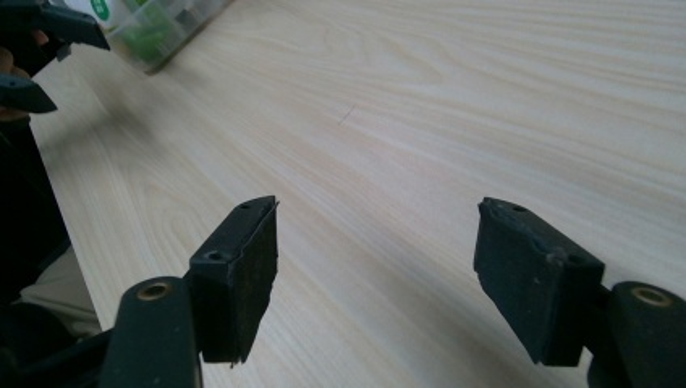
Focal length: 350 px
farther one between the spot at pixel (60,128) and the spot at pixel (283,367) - the spot at pixel (60,128)
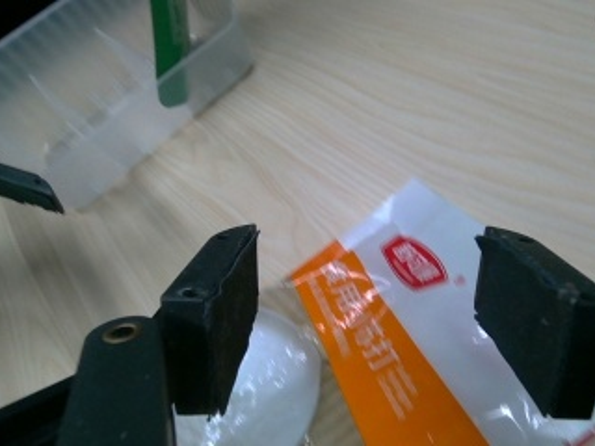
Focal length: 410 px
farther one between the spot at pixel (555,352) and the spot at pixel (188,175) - the spot at pixel (188,175)
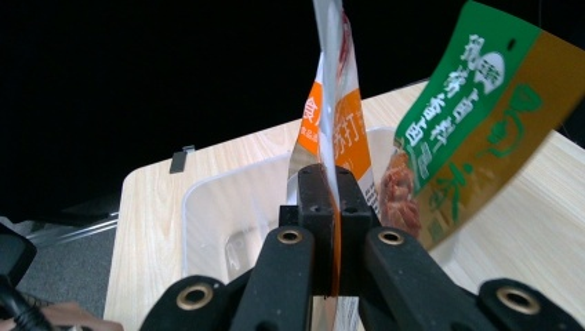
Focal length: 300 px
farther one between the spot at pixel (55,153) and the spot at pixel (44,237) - the spot at pixel (44,237)
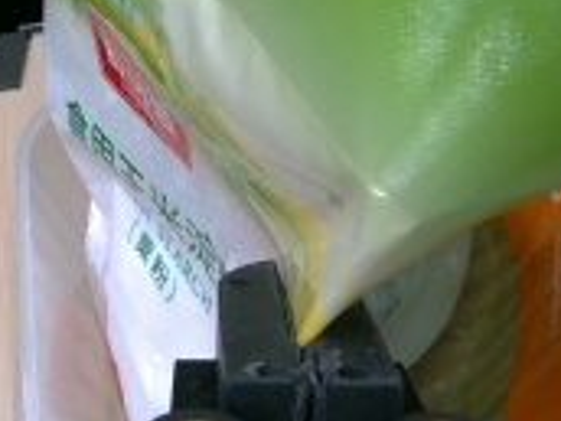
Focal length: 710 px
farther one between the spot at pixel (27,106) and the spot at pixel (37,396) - the spot at pixel (27,106)
